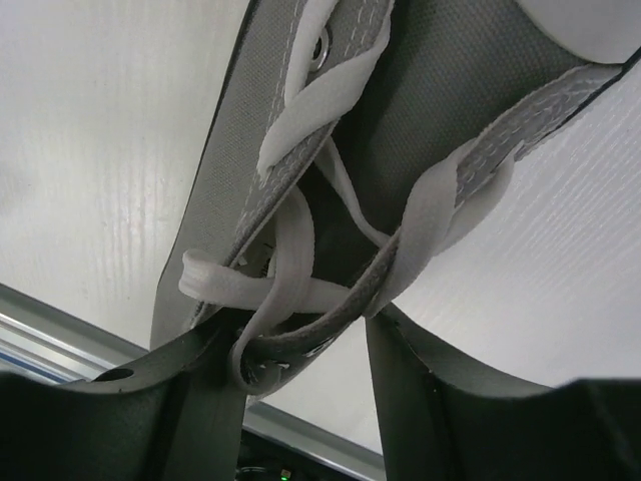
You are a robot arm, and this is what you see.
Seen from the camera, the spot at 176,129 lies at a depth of 158 mm.
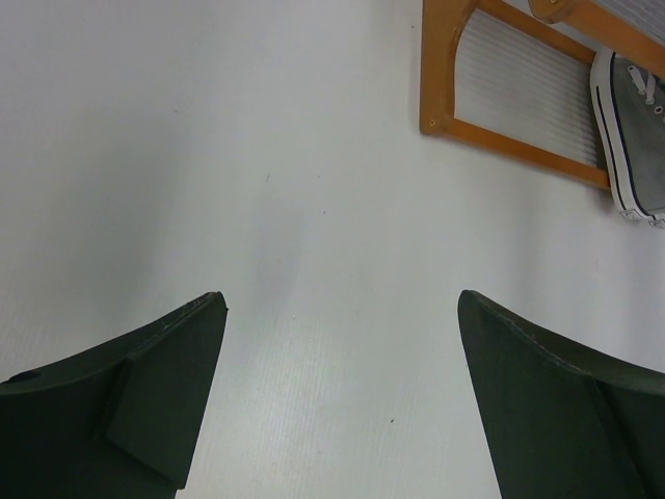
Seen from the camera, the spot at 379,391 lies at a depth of 364 mm.
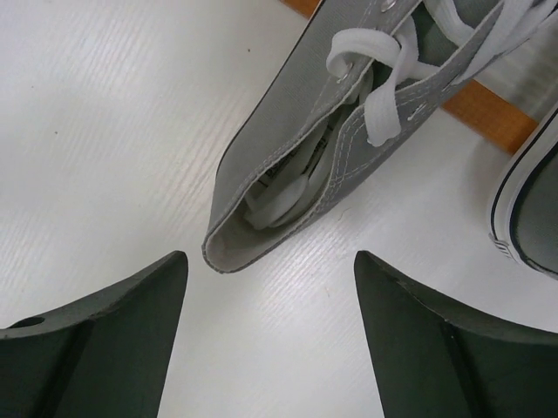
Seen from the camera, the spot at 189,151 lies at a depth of 227 mm.
